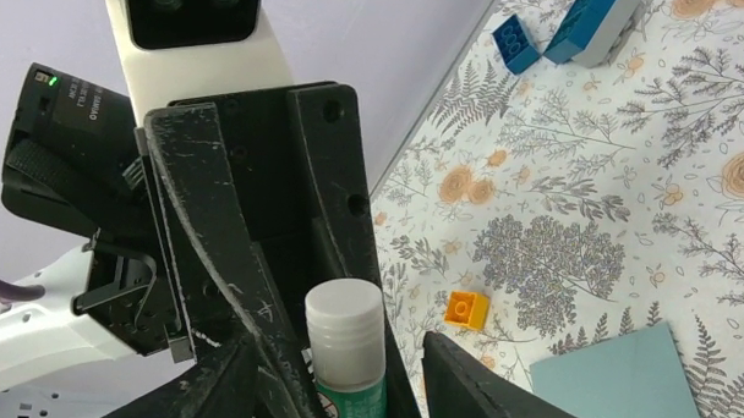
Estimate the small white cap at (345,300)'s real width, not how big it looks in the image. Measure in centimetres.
The breadth of the small white cap at (345,300) is about 1.9 cm.
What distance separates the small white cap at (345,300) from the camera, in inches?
The depth of the small white cap at (345,300) is 5.3 in.
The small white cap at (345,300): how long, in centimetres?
The span of the small white cap at (345,300) along its longest direction is 2.9 cm.
